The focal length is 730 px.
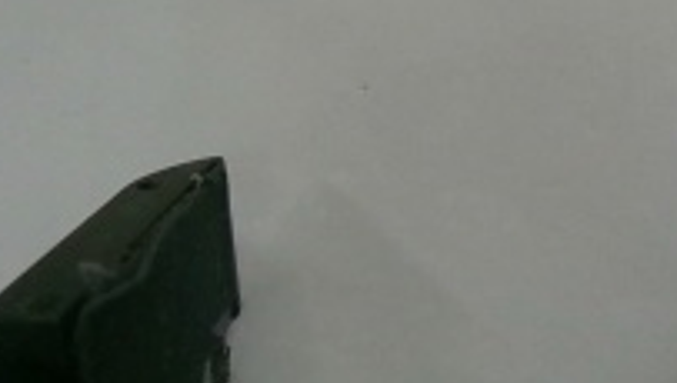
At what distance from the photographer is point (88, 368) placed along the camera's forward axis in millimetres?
67

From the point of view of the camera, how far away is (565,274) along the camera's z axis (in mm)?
107

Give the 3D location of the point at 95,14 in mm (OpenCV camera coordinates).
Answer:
(-43, -32, 138)

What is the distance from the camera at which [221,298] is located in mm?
100

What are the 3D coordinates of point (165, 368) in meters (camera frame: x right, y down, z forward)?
(-0.017, 0.018, 0.079)

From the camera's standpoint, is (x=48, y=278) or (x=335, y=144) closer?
(x=48, y=278)

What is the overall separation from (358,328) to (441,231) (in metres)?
0.019

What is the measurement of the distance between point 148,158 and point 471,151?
5.3 cm

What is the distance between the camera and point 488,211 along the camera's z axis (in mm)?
112

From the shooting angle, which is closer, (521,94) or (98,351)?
(98,351)

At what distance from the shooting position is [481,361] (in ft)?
0.340

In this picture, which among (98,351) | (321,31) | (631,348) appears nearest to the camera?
(98,351)

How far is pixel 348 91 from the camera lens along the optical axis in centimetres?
12.4

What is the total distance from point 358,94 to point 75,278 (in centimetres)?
6.4

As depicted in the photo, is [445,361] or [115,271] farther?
[445,361]

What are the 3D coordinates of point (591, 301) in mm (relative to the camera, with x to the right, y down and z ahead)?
(38, 17, 104)

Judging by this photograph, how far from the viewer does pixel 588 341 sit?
0.102 meters

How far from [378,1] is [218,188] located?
55mm

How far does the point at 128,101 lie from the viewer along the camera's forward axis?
0.130m

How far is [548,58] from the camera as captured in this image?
12.1cm

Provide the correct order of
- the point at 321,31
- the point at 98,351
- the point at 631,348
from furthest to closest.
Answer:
the point at 321,31, the point at 631,348, the point at 98,351

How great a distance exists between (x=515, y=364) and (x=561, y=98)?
4.5 cm

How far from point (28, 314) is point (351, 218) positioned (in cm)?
5.7
